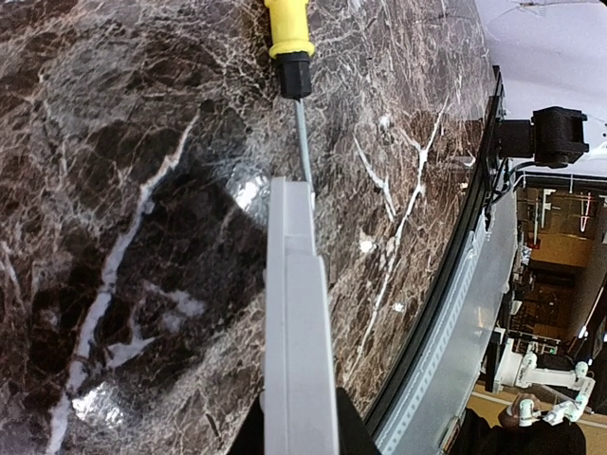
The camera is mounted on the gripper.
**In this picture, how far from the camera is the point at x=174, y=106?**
approximately 10.2 cm

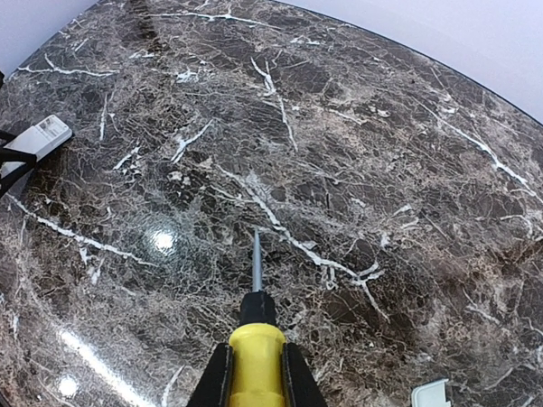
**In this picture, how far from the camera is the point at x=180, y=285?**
approximately 26.8 cm

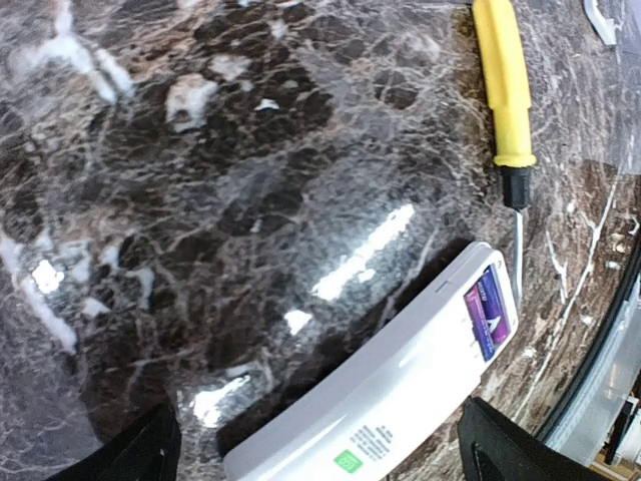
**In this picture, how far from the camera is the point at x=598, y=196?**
approximately 20.4 cm

